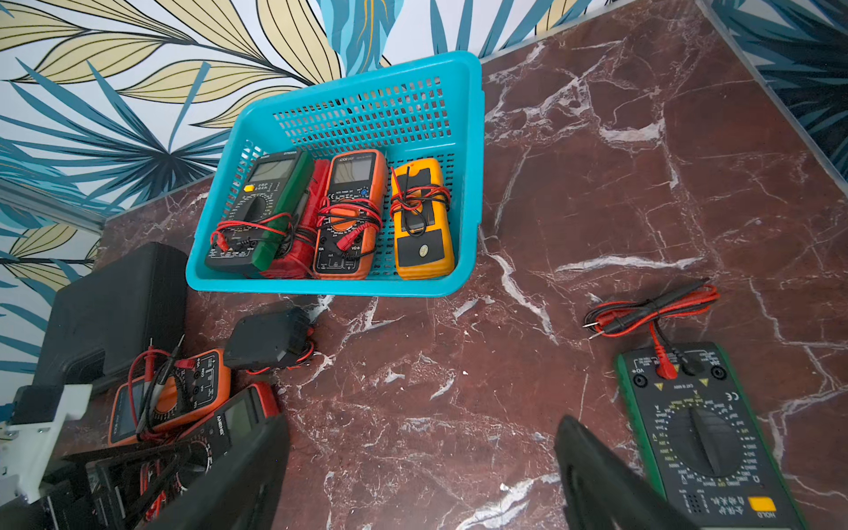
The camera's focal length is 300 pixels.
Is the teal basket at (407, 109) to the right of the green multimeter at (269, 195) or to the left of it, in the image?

right

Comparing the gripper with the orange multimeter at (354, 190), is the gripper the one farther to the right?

Yes

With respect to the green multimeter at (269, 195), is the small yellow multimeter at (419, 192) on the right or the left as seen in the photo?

right

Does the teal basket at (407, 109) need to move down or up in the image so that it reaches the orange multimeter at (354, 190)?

down

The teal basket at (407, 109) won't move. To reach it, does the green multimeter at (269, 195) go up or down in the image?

up

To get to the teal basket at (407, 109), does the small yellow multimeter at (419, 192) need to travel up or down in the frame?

up

